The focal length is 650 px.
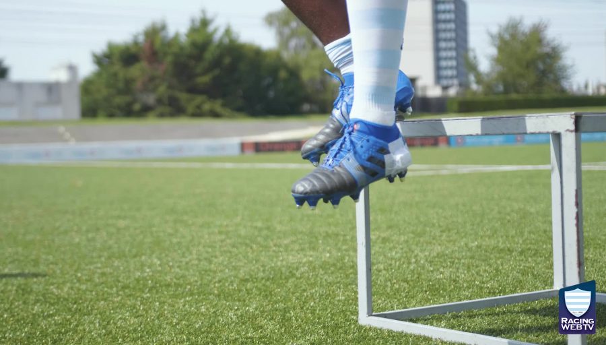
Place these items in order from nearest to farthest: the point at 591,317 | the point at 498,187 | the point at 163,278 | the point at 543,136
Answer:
1. the point at 591,317
2. the point at 163,278
3. the point at 498,187
4. the point at 543,136

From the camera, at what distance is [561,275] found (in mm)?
2023

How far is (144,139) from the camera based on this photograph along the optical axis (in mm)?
23562

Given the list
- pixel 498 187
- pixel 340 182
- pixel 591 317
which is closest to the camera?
pixel 340 182

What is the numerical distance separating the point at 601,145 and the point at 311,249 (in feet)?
33.3

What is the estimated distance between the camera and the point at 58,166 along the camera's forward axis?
1368cm

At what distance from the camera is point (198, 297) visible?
7.87 feet

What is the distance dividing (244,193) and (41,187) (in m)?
3.29

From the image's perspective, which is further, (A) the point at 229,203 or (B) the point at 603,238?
(A) the point at 229,203

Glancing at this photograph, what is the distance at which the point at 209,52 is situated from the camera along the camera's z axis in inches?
1366

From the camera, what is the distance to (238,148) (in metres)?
17.6

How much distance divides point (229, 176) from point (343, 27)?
8103 millimetres

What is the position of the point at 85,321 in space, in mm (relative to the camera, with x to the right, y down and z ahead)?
(-706, 483, 2119)

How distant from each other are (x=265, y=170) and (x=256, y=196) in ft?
13.1

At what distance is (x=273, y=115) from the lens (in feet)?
121

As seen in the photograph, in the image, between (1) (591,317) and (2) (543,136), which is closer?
(1) (591,317)

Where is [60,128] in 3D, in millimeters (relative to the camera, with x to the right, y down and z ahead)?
(-8829, -1609, 23781)

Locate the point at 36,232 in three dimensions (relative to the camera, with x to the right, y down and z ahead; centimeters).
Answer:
(-184, 41, 448)

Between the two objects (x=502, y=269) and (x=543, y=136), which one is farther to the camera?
(x=543, y=136)

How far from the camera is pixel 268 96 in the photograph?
122ft

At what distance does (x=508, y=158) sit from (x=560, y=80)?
31.5 m

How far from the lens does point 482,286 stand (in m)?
2.34

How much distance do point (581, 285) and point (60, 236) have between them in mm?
3725
